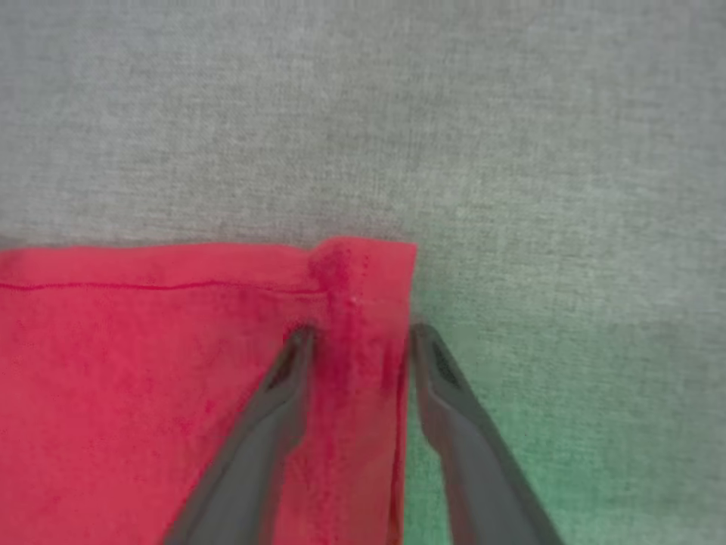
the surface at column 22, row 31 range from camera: 12.4 centimetres
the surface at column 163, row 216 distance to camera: 11.3 centimetres
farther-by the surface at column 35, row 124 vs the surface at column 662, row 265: 2.0 centimetres
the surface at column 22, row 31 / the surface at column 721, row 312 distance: 24.0 centimetres
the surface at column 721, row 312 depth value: 9.7 centimetres
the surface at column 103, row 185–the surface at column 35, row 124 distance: 3.6 centimetres
